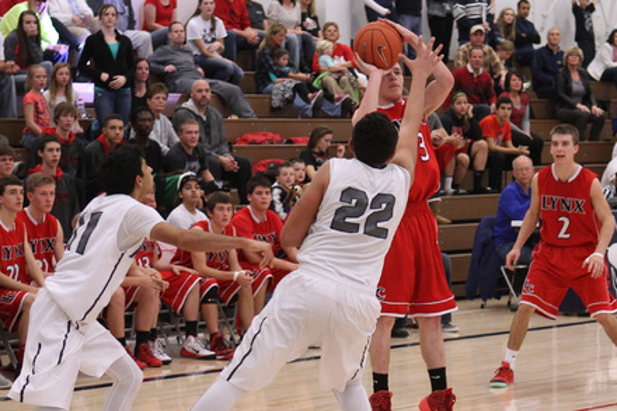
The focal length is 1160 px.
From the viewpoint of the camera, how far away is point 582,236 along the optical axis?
8.27m

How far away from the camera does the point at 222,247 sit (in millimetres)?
4840

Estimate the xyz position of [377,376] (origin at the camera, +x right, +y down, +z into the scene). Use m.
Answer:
(0.37, 0.92, 6.23)

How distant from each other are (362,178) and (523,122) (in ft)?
38.7

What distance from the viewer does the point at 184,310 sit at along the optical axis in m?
9.71

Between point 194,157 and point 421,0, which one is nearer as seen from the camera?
point 194,157

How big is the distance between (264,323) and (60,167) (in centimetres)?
609

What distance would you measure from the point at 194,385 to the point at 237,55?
822 centimetres

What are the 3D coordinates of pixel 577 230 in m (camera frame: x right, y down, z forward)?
(1.91, 0.18, 8.27)

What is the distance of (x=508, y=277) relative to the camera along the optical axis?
12.8 metres

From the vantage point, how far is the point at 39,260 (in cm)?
896

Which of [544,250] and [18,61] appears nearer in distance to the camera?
[544,250]

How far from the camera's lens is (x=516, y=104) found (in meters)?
16.1

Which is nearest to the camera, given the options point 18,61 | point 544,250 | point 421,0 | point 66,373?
point 66,373

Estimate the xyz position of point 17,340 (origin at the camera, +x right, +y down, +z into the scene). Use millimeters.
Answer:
(-2455, 1136, 9715)

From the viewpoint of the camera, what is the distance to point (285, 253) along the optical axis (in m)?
10.0

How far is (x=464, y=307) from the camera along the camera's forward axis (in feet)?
42.2

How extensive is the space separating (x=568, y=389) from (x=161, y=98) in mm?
5618

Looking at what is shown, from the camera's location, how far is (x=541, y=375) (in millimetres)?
8650

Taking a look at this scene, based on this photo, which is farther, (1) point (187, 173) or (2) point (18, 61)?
(2) point (18, 61)

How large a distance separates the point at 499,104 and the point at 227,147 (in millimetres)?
4262

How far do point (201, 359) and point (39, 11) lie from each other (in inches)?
230

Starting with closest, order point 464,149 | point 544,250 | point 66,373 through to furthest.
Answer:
point 66,373 < point 544,250 < point 464,149
